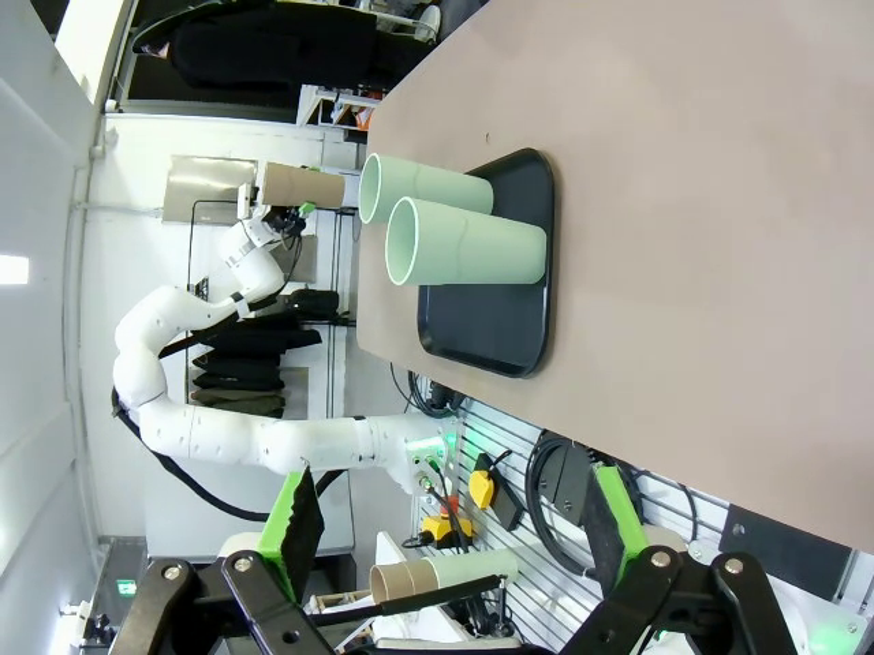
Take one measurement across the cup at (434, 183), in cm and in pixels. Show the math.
Actual span ≈ 16.2 cm
Endpoints: (359, 189), (485, 180)
Span in the image = √((485 - 359)² + (189 - 180)²) = 126 px
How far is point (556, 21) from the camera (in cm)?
48.8
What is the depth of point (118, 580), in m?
3.427
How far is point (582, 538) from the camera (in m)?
0.666
